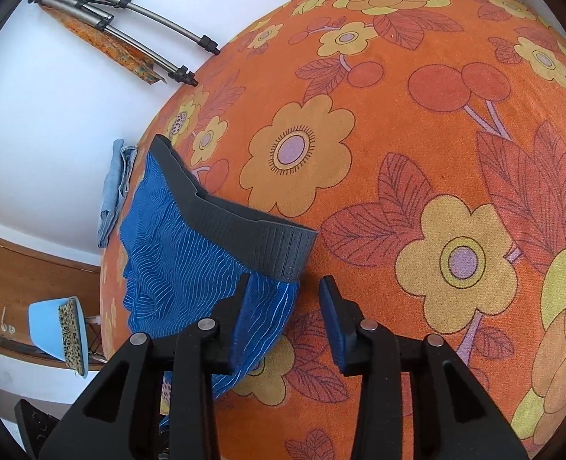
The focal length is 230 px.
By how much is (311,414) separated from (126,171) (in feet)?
2.054

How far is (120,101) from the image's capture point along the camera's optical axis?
41.0 cm

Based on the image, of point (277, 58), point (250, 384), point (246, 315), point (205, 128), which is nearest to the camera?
point (246, 315)

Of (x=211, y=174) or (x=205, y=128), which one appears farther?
(x=205, y=128)

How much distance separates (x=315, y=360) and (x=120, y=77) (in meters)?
0.639

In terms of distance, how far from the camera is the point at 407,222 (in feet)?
0.360

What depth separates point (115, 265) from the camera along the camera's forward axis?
426 millimetres

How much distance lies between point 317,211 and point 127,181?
0.544 m

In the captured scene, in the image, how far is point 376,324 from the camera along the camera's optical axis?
77 millimetres

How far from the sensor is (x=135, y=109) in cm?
45.2

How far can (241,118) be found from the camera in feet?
0.729

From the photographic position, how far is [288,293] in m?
0.121

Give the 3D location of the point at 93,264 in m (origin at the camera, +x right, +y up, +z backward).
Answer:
(-1.624, -0.310, -1.448)

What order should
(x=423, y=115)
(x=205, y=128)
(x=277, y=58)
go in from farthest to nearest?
(x=205, y=128), (x=277, y=58), (x=423, y=115)

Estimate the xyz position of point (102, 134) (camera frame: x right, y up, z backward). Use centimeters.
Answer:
(-54.6, 28.1, -48.4)

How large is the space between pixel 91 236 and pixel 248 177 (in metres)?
1.574

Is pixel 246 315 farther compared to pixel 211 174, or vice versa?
pixel 211 174

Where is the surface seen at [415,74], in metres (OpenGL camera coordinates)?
(0.099, 0.114, -0.119)

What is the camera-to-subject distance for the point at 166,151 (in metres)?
0.316

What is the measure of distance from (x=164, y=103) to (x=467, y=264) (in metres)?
0.650

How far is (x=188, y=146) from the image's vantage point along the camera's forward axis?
0.937 ft

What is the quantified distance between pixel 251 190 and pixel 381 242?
0.365 ft

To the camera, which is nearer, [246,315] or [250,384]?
[246,315]
